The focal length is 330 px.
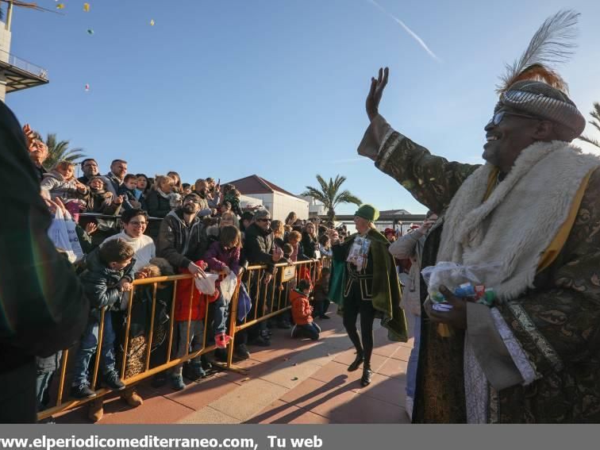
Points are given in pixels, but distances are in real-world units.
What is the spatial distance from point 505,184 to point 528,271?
0.38 meters

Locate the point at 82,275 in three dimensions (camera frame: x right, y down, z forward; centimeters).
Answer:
(-191, 44, 288)

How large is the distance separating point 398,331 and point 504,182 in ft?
11.2

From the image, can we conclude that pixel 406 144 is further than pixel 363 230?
No

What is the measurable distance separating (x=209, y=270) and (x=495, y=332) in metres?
3.50

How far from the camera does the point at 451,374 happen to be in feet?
4.93

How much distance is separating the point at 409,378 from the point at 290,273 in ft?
10.8

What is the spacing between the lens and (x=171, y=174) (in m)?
6.63

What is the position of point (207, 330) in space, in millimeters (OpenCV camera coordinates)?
(-1181, 1347, 4218)

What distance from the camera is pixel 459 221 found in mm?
1491

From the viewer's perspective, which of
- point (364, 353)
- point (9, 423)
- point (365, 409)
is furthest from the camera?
point (364, 353)

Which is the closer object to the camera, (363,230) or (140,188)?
(363,230)

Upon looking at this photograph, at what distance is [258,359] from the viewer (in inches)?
181

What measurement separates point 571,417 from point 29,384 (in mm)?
1770

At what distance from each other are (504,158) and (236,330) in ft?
12.8

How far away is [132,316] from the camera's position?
3.21 metres

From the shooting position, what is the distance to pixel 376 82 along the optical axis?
1765mm

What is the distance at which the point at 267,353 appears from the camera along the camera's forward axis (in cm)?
484

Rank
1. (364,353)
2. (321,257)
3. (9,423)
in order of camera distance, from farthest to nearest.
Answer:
1. (321,257)
2. (364,353)
3. (9,423)

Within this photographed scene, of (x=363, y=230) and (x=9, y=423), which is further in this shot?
(x=363, y=230)

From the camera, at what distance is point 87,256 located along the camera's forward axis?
9.93 ft

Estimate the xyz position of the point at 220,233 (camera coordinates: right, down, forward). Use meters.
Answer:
(-1.09, 0.12, 4.51)

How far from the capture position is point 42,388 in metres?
2.60
